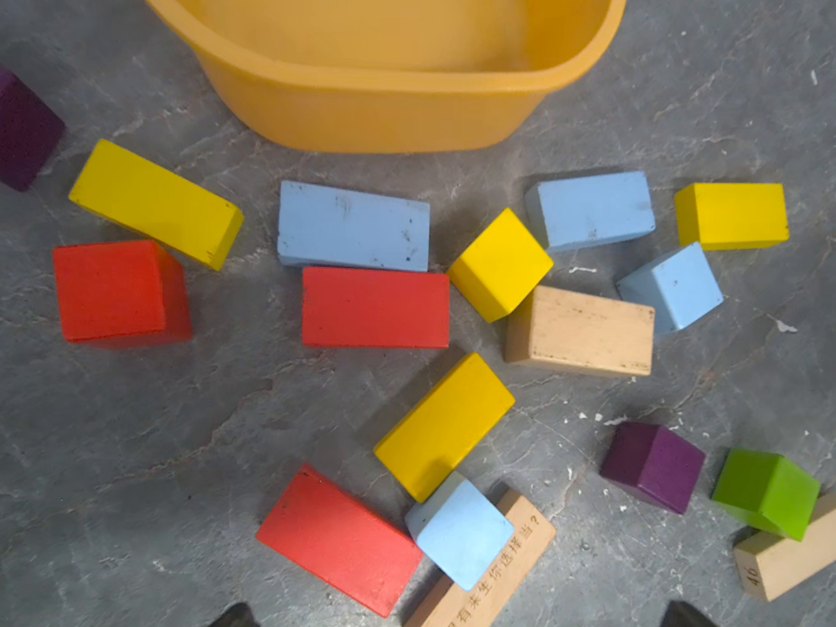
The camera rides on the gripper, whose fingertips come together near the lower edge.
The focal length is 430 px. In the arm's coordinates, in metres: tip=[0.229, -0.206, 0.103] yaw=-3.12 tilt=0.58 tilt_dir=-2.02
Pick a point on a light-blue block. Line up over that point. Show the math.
Light-blue block: pixel (348, 228)
Where the gripper would land: (393, 496)
Error right in the picture ≈ -0.021 m
Error up in the picture ≈ 0.105 m
Picture right, in the arm's axes = (cos(yaw), sin(yaw)) = (cos(-3.12), sin(-3.12)) = (-1.000, -0.022)
Picture up, in the arm's axes = (-sin(yaw), cos(yaw)) = (0.022, -1.000)
Move = error right × picture right + error up × picture up = -0.021 × (-1.000, -0.022) + 0.105 × (0.022, -1.000) = (0.023, -0.105) m
New position = tip + move = (0.229, -0.206) + (0.023, -0.105) = (0.252, -0.311) m
Distance to move = √(0.023² + (-0.105)²) = 0.107 m
Lined up already (within 0.02 m)? 0.107 ≥ 0.02, so no
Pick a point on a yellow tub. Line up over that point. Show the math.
Yellow tub: pixel (420, 54)
Where the gripper would land: (393, 496)
Error right in the picture ≈ 0.011 m
Error up in the picture ≈ 0.188 m
Picture right, in the arm's axes = (cos(yaw), sin(yaw)) = (cos(-3.12), sin(-3.12)) = (-1.000, -0.022)
Picture up, in the arm's axes = (-sin(yaw), cos(yaw)) = (0.022, -1.000)
Move = error right × picture right + error up × picture up = 0.011 × (-1.000, -0.022) + 0.188 × (0.022, -1.000) = (-0.007, -0.188) m
New position = tip + move = (0.229, -0.206) + (-0.007, -0.188) = (0.222, -0.394) m
Distance to move = √((-0.007)² + (-0.188)²) = 0.188 m
Lined up already (within 0.02 m)? 0.188 ≥ 0.02, so no
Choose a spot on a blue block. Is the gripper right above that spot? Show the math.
Blue block: pixel (674, 285)
Where the gripper would land: (393, 496)
Error right in the picture ≈ 0.124 m
Error up in the picture ≈ 0.088 m
Picture right, in the arm's axes = (cos(yaw), sin(yaw)) = (cos(-3.12), sin(-3.12)) = (-1.000, -0.022)
Picture up, in the arm's axes = (-sin(yaw), cos(yaw)) = (0.022, -1.000)
Move = error right × picture right + error up × picture up = 0.124 × (-1.000, -0.022) + 0.088 × (0.022, -1.000) = (-0.122, -0.091) m
New position = tip + move = (0.229, -0.206) + (-0.122, -0.091) = (0.107, -0.297) m
Distance to move = √((-0.122)² + (-0.091)²) = 0.152 m
Lined up (within 0.02 m)? 0.152 ≥ 0.02, so no
